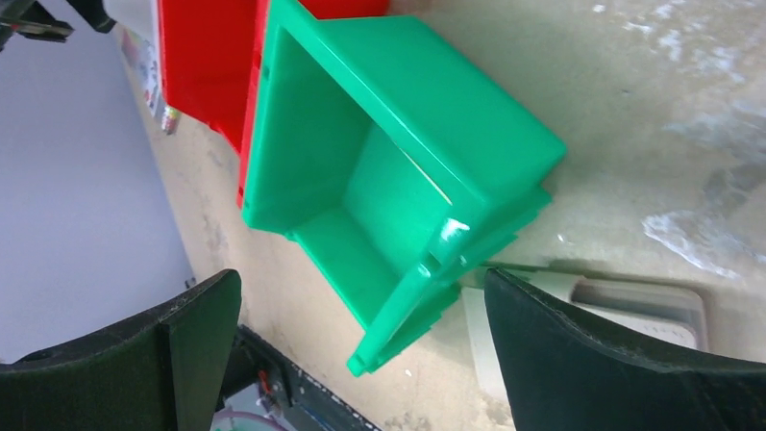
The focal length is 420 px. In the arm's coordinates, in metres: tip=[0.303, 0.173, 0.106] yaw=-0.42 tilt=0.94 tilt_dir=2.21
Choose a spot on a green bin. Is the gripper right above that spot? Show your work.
Green bin: at (383, 158)
Where the gripper would land: (511, 204)
Error right in the image ≈ -0.087 m
Error up in the image ≈ 0.003 m
Image right, in the arm's axes = (cos(yaw), sin(yaw)) = (cos(-0.42), sin(-0.42)) = (0.913, -0.408)
Image up, in the arm's axes = (-sin(yaw), cos(yaw)) = (0.408, 0.913)
Move = error right · image right + error up · image up = -0.087 · (0.913, -0.408) + 0.003 · (0.408, 0.913) = (-0.078, 0.038) m
Target = tip + move = (0.303, 0.173) + (-0.078, 0.038) = (0.225, 0.211) m
Length of the move = √((-0.078)² + 0.038²) = 0.087 m
Lined up (within 0.02 m)? 0.087 ≥ 0.02, so no
